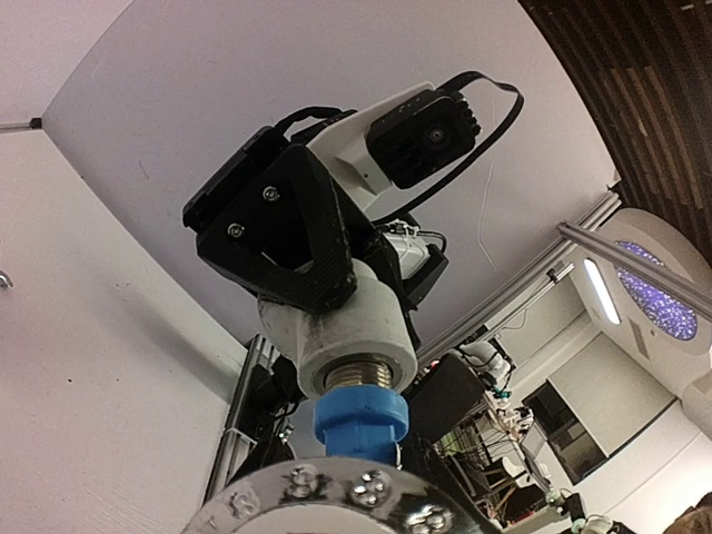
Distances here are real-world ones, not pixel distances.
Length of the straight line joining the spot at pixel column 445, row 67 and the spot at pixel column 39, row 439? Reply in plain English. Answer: The direct distance between the spot at pixel column 445, row 67 and the spot at pixel column 39, row 439 works out to 34.9 inches.
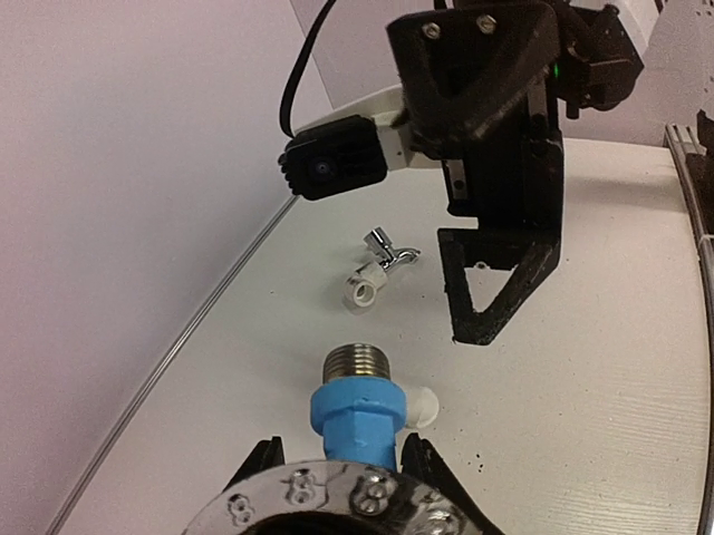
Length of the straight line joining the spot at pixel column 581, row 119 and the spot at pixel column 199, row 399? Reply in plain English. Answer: The direct distance between the spot at pixel column 581, row 119 and the spot at pixel column 199, row 399 works out to 31.6 inches.
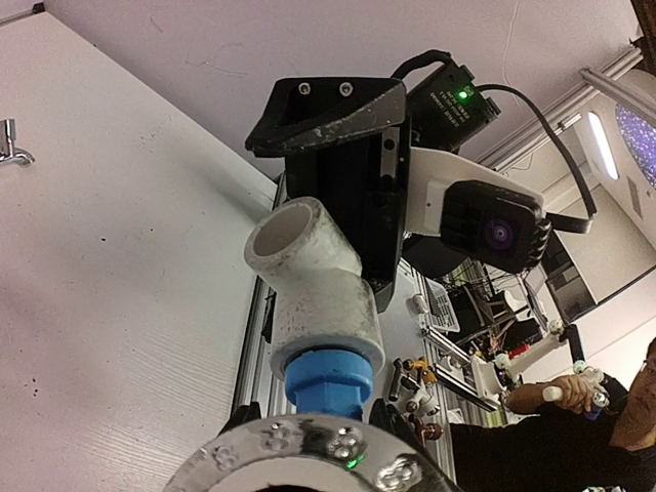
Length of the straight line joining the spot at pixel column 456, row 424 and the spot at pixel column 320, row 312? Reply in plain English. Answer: The direct distance between the spot at pixel column 456, row 424 and the spot at pixel column 320, row 312 works out to 37.5 inches.
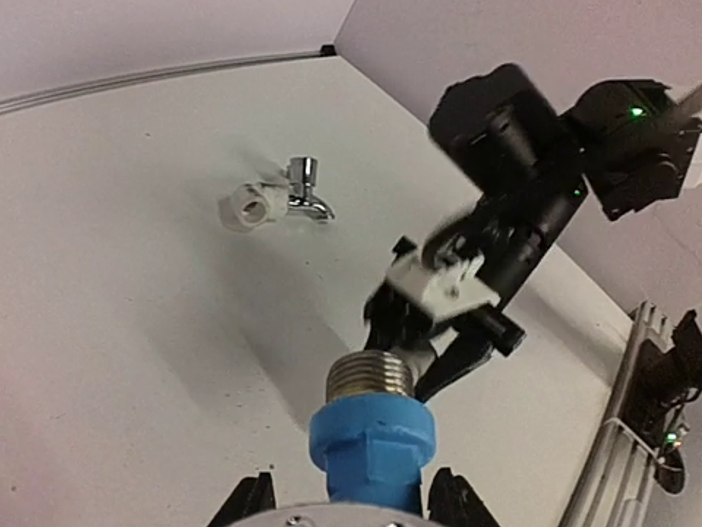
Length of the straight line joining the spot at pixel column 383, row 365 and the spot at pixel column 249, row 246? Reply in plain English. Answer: The direct distance between the spot at pixel column 383, row 365 and the spot at pixel column 249, row 246 works out to 15.6 inches.
